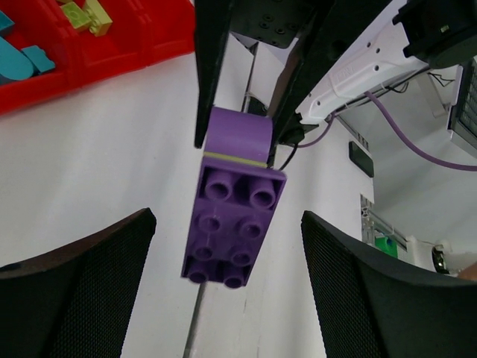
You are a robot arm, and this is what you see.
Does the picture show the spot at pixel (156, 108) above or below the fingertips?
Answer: In the picture, the spot at pixel (156, 108) is above the fingertips.
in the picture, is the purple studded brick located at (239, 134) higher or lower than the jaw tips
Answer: The purple studded brick located at (239, 134) is higher in the picture.
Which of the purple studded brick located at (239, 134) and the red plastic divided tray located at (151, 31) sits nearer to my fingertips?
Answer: Pretty sure it's the purple studded brick.
